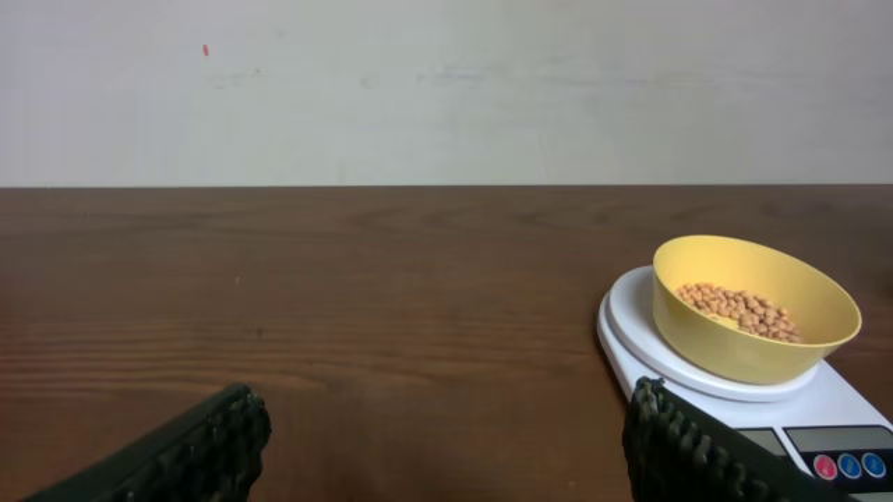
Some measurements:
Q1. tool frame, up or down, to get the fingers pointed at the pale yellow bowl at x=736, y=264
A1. Move down.

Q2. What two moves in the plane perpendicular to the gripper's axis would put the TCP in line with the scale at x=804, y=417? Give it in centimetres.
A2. You'd move 21.9 cm to the right and 14.1 cm down.

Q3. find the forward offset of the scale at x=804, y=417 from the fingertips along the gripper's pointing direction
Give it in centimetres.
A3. Close to 13.3 cm.

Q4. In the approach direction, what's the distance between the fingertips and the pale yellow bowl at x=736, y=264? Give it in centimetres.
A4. The pale yellow bowl at x=736, y=264 is 23.1 cm ahead.

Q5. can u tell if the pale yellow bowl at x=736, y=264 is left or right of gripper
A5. I'd say right.

